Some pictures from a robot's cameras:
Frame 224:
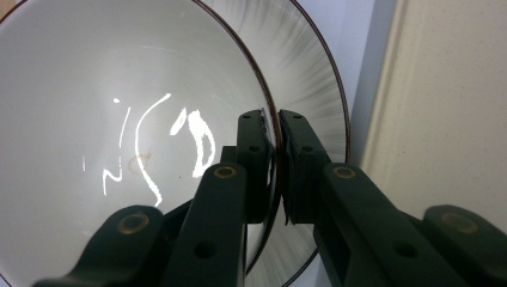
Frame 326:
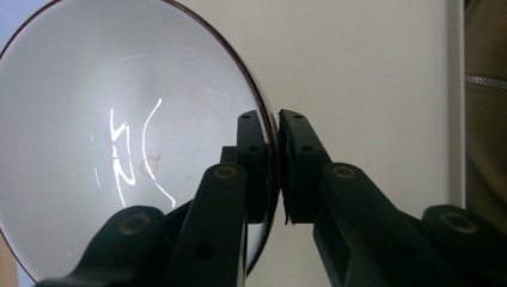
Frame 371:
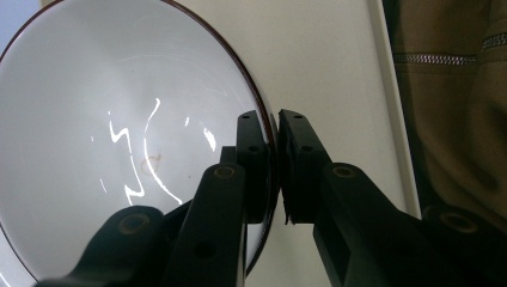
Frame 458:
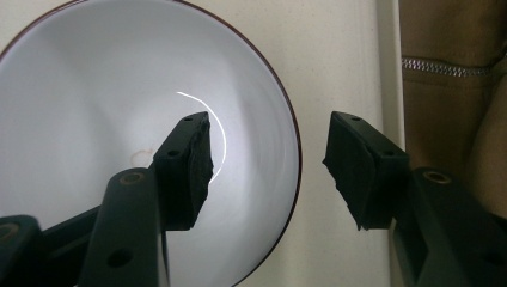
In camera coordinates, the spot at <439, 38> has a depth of 6.6 in.
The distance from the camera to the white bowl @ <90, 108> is 6.0 in.
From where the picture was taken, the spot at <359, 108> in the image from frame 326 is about 9.4 in away.
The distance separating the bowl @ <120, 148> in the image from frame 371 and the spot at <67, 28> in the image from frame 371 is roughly 2.9 in.
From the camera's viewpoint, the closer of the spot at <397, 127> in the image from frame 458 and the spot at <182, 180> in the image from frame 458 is the spot at <182, 180> in the image from frame 458.
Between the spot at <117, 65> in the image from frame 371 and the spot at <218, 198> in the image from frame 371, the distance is 4.6 in.
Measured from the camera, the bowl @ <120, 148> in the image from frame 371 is 6.6 in away.
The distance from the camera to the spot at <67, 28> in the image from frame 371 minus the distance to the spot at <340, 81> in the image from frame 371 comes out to -3.0 in.
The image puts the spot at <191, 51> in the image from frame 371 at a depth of 4.9 in.
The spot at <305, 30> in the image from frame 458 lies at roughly 5.9 in from the camera.
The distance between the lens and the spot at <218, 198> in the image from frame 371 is 2.6 in.
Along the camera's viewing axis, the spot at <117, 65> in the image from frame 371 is 5.7 in out.
